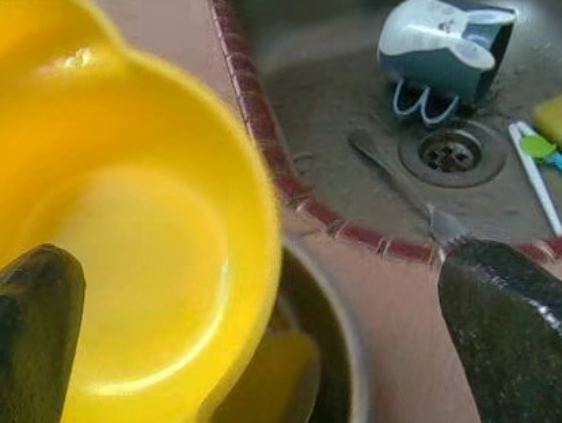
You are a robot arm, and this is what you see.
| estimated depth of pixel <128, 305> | 16.0 centimeters |
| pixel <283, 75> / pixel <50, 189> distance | 40.2 centimeters |
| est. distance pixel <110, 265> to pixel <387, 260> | 10.7 centimeters |
